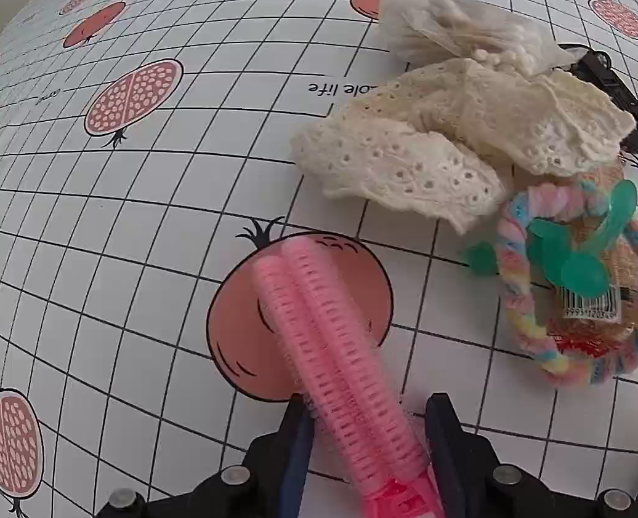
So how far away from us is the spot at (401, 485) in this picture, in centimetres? 9.7 centimeters
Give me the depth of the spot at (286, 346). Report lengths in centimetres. 11.9 centimeters
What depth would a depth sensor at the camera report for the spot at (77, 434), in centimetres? 13.3 centimeters
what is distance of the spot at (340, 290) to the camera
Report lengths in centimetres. 12.5 centimeters
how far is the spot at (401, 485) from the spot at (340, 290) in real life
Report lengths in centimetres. 6.6 centimeters
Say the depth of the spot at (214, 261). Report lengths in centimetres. 15.1 centimeters
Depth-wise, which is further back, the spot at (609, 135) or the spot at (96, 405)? the spot at (96, 405)
